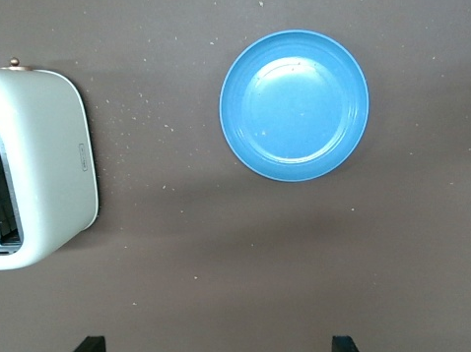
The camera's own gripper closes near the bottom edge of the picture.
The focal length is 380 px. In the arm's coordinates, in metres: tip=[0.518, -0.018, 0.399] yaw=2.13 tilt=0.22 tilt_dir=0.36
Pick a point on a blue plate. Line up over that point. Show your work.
Blue plate: at (295, 91)
Spot straight below the gripper: (248, 159)
Error right in the picture ≈ 0.064 m
Error up in the picture ≈ 0.091 m
Picture right, in the arm's axes = (cos(yaw), sin(yaw)) = (cos(2.13), sin(2.13)) = (-0.531, 0.848)
Picture up, in the arm's axes = (-sin(yaw), cos(yaw)) = (-0.848, -0.531)
Move = error right × picture right + error up × picture up = 0.064 × (-0.531, 0.848) + 0.091 × (-0.848, -0.531) = (-0.111, 0.006) m
New position = tip + move = (0.518, -0.018) + (-0.111, 0.006) = (0.407, -0.012) m
Distance to move = √((-0.111)² + 0.006²) = 0.111 m
Already lined up (within 0.02 m)? 0.111 ≥ 0.02, so no
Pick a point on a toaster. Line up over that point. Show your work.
Toaster: at (15, 119)
Spot straight below the gripper: (248, 159)
Error right in the picture ≈ -0.236 m
Error up in the picture ≈ 0.076 m
Picture right, in the arm's axes = (cos(yaw), sin(yaw)) = (cos(2.13), sin(2.13)) = (-0.531, 0.848)
Picture up, in the arm's axes = (-sin(yaw), cos(yaw)) = (-0.848, -0.531)
Move = error right × picture right + error up × picture up = -0.236 × (-0.531, 0.848) + 0.076 × (-0.848, -0.531) = (0.061, -0.240) m
New position = tip + move = (0.518, -0.018) + (0.061, -0.240) = (0.579, -0.258) m
Distance to move = √(0.061² + (-0.240)²) = 0.248 m
Already lined up (within 0.02 m)? 0.248 ≥ 0.02, so no
